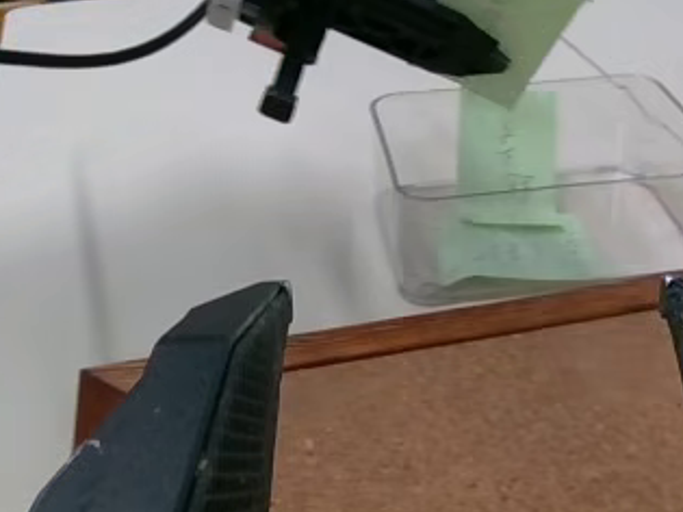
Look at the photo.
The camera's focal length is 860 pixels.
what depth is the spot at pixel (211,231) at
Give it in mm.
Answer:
429mm.
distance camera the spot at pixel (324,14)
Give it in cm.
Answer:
31.6cm.
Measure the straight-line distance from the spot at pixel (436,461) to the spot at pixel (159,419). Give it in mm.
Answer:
230mm.
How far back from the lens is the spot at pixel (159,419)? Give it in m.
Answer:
0.070m.
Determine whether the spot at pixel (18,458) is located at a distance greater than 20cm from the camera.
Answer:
Yep.
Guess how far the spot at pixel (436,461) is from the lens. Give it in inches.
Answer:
11.3in.
